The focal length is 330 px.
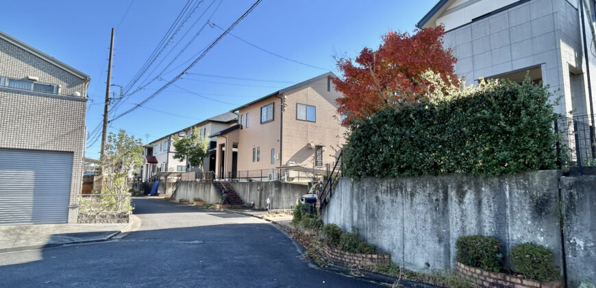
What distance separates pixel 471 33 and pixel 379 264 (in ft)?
31.5

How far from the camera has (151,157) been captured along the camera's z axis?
154ft

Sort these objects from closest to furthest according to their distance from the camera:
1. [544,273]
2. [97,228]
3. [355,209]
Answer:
[544,273], [355,209], [97,228]

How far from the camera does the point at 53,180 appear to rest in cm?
1355

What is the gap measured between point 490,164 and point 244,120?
24.0 metres

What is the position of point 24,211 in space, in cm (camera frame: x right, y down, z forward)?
(-1083, 267, 1294)

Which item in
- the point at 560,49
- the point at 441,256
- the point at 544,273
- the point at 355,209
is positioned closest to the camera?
the point at 544,273

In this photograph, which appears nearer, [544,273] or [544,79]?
[544,273]

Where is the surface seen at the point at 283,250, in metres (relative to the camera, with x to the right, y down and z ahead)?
(-0.40, 3.06, 9.40)

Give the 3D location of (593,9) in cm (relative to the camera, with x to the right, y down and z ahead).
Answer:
(1146, -522, 1267)

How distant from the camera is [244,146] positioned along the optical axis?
27281 mm

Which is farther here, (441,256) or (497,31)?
(497,31)

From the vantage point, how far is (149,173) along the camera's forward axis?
49188mm

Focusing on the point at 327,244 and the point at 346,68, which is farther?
the point at 346,68

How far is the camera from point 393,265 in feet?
22.4

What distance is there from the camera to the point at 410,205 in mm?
6703

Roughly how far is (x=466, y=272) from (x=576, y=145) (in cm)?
267

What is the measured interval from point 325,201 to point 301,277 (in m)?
4.83

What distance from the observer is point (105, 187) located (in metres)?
16.9

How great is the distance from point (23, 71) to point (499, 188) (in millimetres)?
17821

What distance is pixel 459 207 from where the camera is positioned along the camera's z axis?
19.5 ft

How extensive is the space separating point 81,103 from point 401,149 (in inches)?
556

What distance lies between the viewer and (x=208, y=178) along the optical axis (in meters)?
29.2
